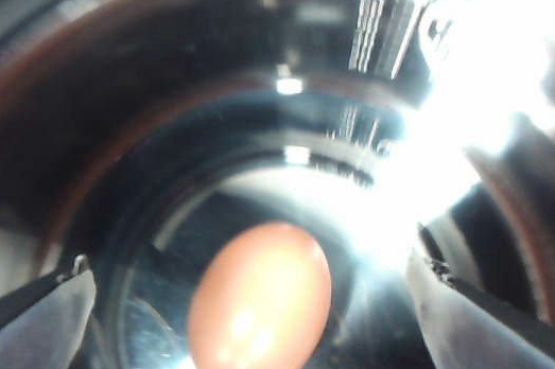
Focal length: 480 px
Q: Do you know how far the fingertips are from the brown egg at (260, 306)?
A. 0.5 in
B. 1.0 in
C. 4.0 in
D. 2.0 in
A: A.
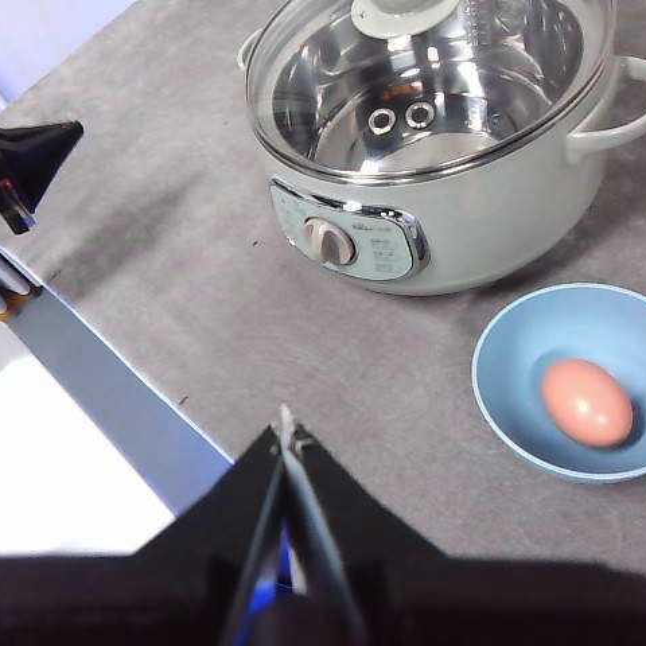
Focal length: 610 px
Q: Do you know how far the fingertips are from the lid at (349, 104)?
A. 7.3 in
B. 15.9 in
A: B.
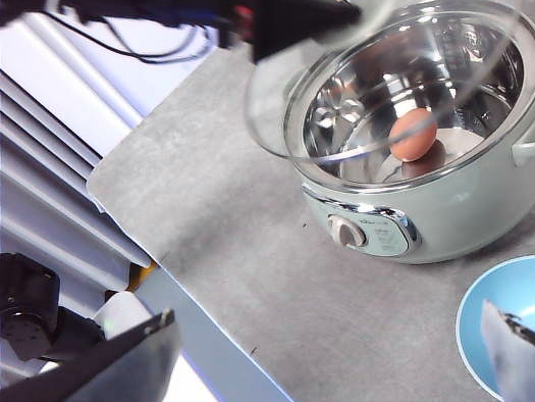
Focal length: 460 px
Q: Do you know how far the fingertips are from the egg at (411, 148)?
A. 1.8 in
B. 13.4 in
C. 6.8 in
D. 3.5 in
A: B.
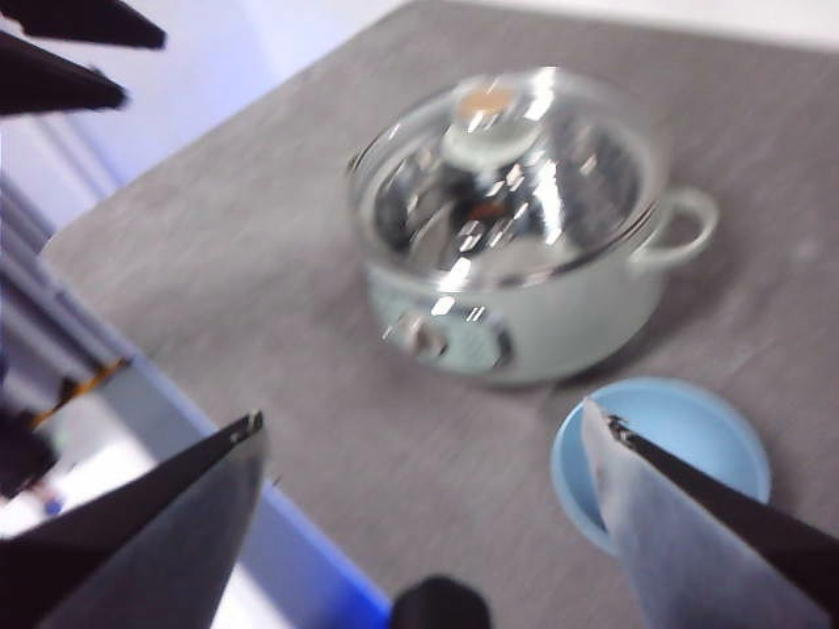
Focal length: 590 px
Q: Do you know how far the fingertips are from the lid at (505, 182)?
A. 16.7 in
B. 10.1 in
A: A.
